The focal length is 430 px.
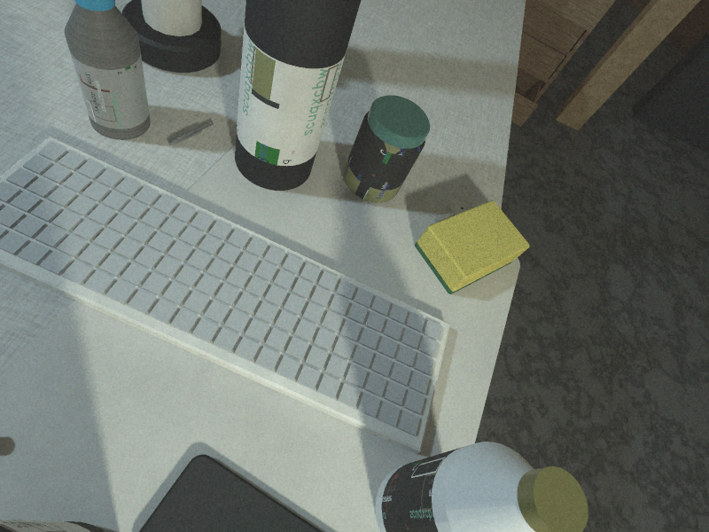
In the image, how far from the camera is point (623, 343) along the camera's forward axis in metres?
1.385

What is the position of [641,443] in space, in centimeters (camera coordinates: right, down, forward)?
(81.7, 50.6, 121.1)

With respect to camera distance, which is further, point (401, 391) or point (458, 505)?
point (401, 391)

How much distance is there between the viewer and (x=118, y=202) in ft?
1.282

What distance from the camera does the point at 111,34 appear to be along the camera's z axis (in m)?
0.364

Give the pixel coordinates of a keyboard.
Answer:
(220,291)

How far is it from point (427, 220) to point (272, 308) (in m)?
0.230

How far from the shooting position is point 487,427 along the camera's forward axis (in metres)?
1.101

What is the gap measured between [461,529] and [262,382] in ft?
0.622

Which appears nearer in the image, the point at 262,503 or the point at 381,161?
the point at 262,503

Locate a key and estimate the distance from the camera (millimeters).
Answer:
(453, 211), 530 millimeters

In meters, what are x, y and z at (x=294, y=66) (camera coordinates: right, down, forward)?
(-0.048, -0.161, 0.343)

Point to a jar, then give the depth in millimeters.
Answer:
(385,148), 430 millimeters

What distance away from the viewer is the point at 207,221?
1.338ft

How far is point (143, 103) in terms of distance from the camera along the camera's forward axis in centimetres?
43.4

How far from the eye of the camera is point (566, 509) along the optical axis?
20.3 centimetres

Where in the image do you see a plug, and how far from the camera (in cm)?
(189, 134), 47.0 cm

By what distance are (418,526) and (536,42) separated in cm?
194.9

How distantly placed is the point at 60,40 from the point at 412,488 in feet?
1.961

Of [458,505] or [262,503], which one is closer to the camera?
[458,505]

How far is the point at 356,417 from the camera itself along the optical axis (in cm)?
35.7
